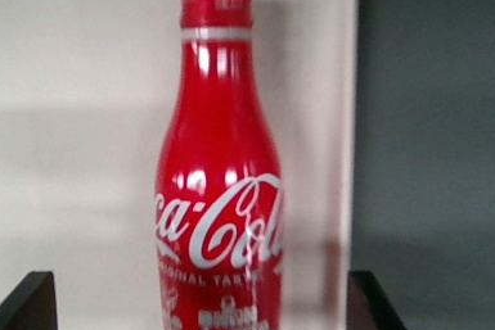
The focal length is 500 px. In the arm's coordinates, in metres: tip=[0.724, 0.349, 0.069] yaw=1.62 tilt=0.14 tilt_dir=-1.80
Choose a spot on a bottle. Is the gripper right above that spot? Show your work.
Bottle: at (219, 193)
Where the gripper would land: (211, 247)
Offset right in the image ≈ 0.003 m
Offset up in the image ≈ 0.020 m
Image right, in the arm's axes = (cos(yaw), sin(yaw)) = (cos(1.62), sin(1.62)) = (-0.049, 0.999)
Image up, in the arm's axes = (-sin(yaw), cos(yaw)) = (-0.999, -0.049)
Move = offset right * image right + offset up * image up = 0.003 * (-0.049, 0.999) + 0.020 * (-0.999, -0.049) = (-0.020, 0.002) m
Target = tip + move = (0.724, 0.349) + (-0.020, 0.002) = (0.704, 0.351) m
Length of the move = sqrt((-0.020)^2 + 0.002^2) = 0.02010 m
Lined up (within 0.02 m)? 0.02010 >= 0.02, so no
